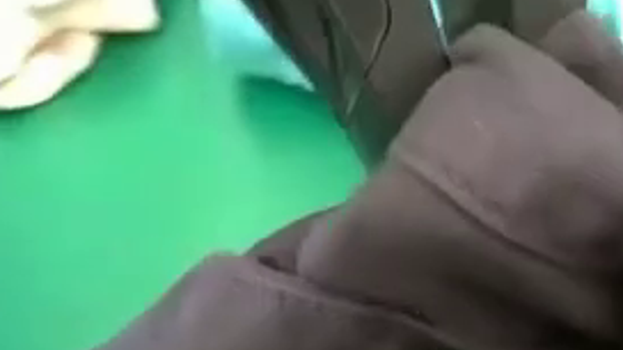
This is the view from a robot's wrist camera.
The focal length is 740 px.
1. Taking 53 cm as the threshold, is the spot at pixel (133, 152) beyond it from the camera?
no
2. How far away from the viewer does the spot at pixel (117, 113) sit? Reply in plain English.
39.5 cm from the camera.
3. Who is nearer to the camera, the spot at pixel (619, 179) or the spot at pixel (81, 60)? Reply in plain English.
Pretty sure it's the spot at pixel (619, 179).
